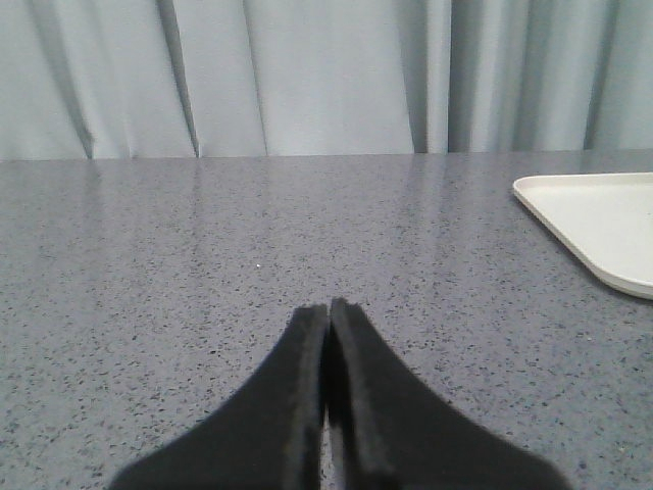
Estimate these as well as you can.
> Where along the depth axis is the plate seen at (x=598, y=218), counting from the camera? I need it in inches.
16.1 in
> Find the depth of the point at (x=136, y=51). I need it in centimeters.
57.9 cm
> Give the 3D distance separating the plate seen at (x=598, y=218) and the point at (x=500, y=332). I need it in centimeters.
19.6 cm
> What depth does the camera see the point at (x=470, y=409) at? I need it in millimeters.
218 mm
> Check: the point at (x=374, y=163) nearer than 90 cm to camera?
yes
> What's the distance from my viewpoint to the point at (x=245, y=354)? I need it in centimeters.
25.8 cm
